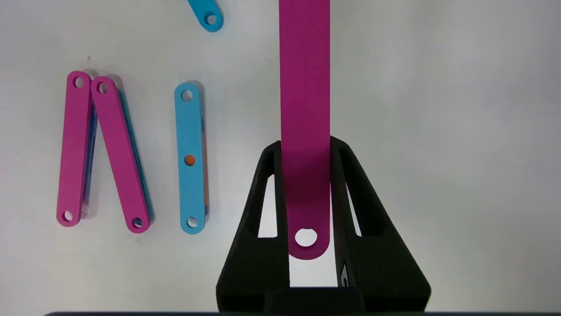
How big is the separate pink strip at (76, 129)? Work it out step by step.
Physical span: about 12.8 cm
Opposite edges: (68, 226), (81, 71)
Apparent span = sqrt((81 - 68)^2 + (226 - 71)^2) = 156 px
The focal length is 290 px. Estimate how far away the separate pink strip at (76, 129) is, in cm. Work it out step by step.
Depth = focal length * physical span / apparent span = 290 * 12.8 / 156 = 23.8 cm
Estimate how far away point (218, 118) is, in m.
0.231
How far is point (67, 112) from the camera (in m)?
0.229
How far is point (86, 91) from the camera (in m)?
0.225
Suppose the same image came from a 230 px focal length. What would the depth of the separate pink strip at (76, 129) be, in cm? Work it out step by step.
Depth = focal length * physical span / apparent span = 230 * 12.8 / 156 = 18.9 cm
